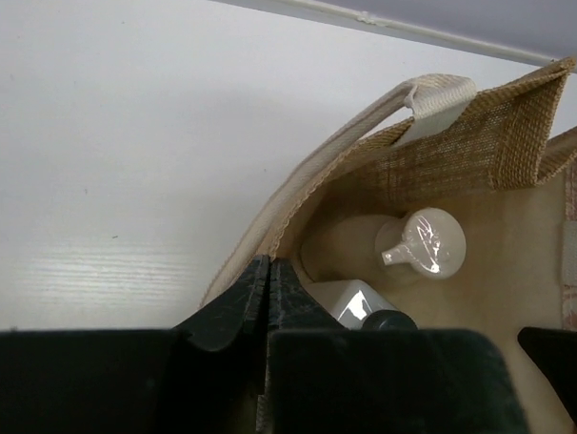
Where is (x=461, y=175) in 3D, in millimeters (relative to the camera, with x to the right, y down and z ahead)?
(117, -28, 252)

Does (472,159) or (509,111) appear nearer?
(509,111)

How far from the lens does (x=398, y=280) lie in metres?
0.273

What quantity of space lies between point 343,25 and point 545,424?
18.64 inches

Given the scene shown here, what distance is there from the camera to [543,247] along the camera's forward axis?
0.231 meters

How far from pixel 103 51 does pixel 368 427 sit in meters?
0.459

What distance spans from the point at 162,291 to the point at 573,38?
0.661 meters

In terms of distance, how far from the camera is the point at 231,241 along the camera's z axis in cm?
39.0

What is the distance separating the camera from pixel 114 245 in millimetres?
359

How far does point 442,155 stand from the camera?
0.253m

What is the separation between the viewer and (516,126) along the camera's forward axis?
20.9 centimetres

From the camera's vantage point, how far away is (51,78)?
14.75 inches

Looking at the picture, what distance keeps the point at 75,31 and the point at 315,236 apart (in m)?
0.331

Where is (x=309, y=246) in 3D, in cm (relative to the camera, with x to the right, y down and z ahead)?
(2.1, 2.9, 36.5)

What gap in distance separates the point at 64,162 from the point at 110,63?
118 mm

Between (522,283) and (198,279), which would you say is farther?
(198,279)

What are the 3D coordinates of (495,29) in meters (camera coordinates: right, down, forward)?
(0.293, -0.265, 0.529)

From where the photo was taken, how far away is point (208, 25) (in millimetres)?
433

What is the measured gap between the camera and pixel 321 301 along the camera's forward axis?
0.831 feet

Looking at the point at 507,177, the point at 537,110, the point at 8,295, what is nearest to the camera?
the point at 537,110

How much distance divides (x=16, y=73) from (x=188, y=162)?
0.612 ft

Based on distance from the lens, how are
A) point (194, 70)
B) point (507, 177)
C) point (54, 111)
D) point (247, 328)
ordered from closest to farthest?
point (247, 328) → point (507, 177) → point (54, 111) → point (194, 70)

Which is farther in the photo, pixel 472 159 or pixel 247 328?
pixel 472 159
